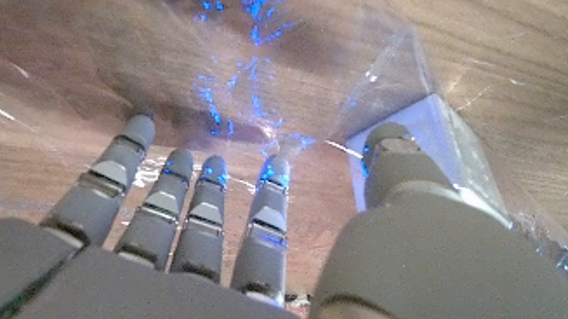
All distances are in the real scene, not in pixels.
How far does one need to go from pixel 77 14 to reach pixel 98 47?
1.3 centimetres

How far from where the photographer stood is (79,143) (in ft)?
0.55

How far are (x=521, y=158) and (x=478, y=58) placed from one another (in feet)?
0.44

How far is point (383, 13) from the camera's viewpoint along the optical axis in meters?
0.14

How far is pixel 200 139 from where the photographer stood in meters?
0.18

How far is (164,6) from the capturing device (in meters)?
0.12

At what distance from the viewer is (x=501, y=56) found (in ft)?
0.60

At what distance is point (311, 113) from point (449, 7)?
61 mm

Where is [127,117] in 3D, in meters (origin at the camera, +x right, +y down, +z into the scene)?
(-0.067, -0.017, 0.158)

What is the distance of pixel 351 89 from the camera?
0.539 feet

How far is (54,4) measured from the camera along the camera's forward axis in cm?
10.9

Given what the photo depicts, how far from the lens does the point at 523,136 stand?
0.25m

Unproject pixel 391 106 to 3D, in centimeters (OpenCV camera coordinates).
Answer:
(4.5, -2.1, 17.6)

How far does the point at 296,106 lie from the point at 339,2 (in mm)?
48

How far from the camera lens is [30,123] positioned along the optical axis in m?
0.15

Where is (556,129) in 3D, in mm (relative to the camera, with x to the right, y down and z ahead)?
(156, -15, 251)

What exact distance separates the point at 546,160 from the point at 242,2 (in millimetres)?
259

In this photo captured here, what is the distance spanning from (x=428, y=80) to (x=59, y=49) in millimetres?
138
